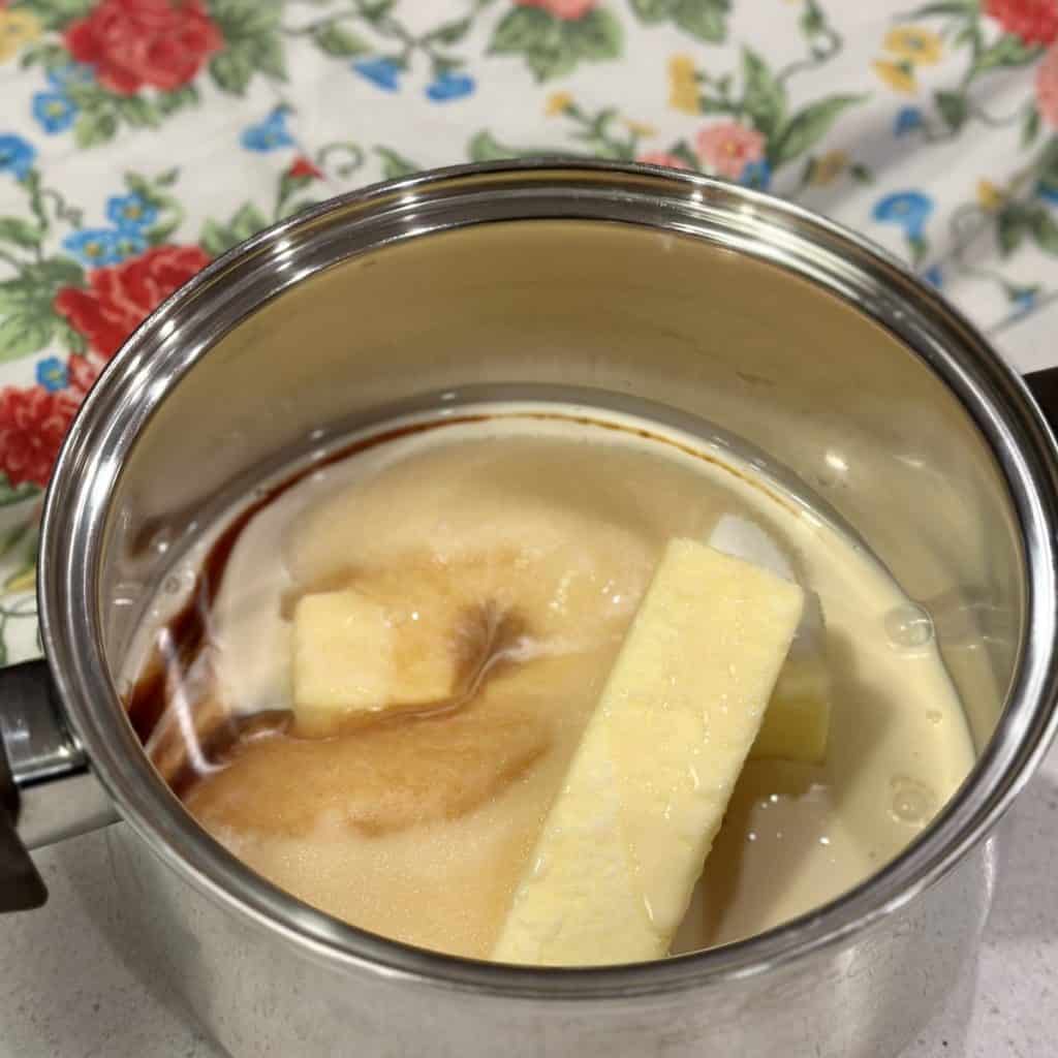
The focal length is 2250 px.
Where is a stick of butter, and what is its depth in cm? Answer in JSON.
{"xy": [654, 765], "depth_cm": 48.8}
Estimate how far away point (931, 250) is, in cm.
63.3
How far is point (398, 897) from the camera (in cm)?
50.1
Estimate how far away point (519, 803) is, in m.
0.516
